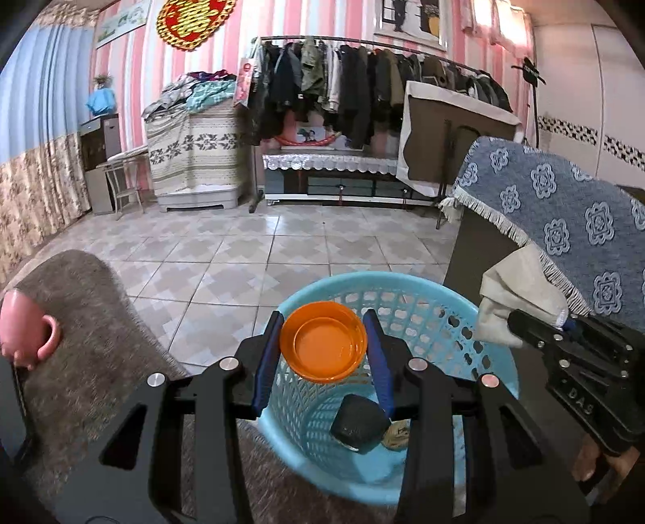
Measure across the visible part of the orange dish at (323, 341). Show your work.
Real span ≈ 3.9 cm
Edges: (286, 362), (361, 321)
Span in the image = √((361 − 286)² + (362 − 321)²) = 85 px
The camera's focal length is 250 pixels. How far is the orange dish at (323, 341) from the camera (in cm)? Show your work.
Depth = focal length × real span / span in the image = 250 × 3.9 / 85 = 11.5 cm
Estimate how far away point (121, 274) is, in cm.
103.3
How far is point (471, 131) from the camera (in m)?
1.39
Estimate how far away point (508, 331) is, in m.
0.14
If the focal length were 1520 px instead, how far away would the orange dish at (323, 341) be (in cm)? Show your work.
Depth = focal length × real span / span in the image = 1520 × 3.9 / 85 = 69.7 cm
